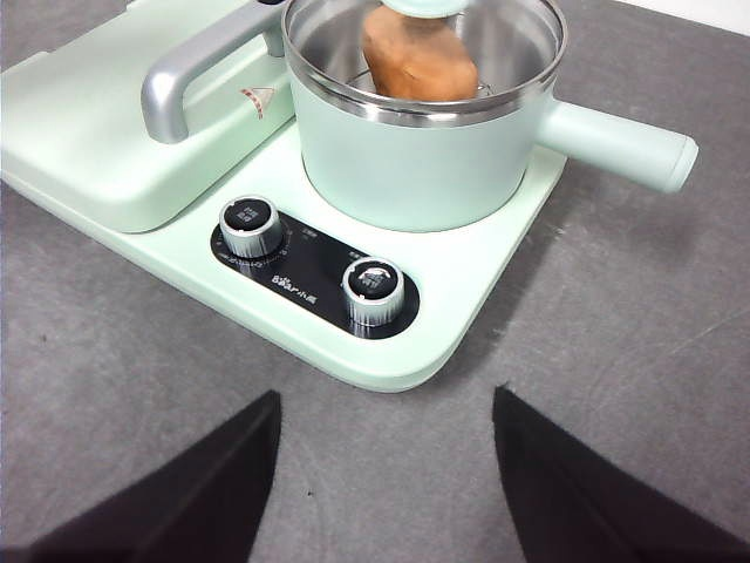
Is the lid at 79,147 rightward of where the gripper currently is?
no
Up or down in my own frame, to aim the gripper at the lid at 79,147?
up
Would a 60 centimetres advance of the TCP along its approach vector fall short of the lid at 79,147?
no
